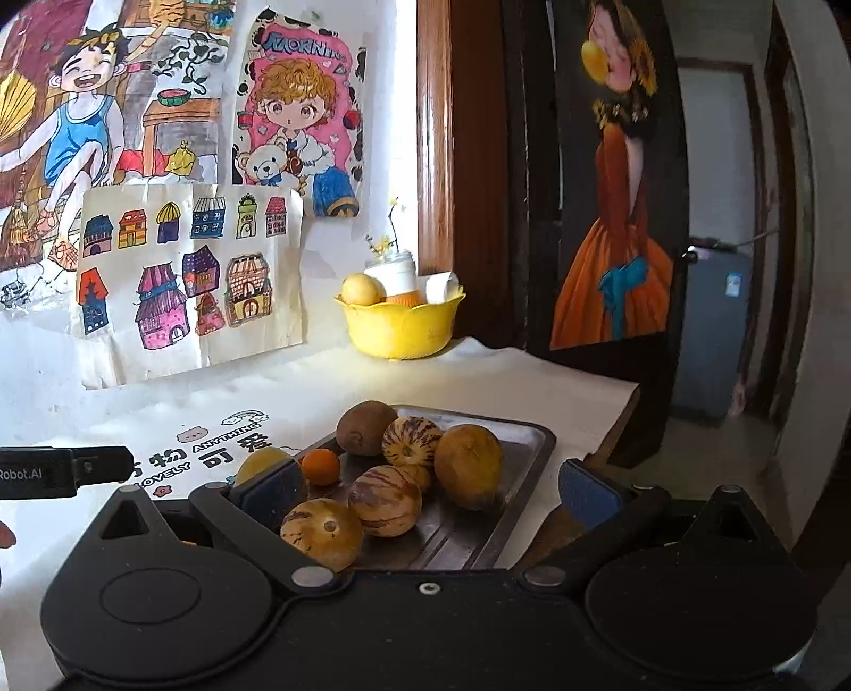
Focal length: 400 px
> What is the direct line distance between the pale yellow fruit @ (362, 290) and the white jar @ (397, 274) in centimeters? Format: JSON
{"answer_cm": 6.4}
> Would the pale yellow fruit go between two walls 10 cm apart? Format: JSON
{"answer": true}
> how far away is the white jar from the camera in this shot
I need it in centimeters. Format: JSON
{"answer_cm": 59.1}
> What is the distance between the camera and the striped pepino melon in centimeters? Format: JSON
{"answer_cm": 31.2}
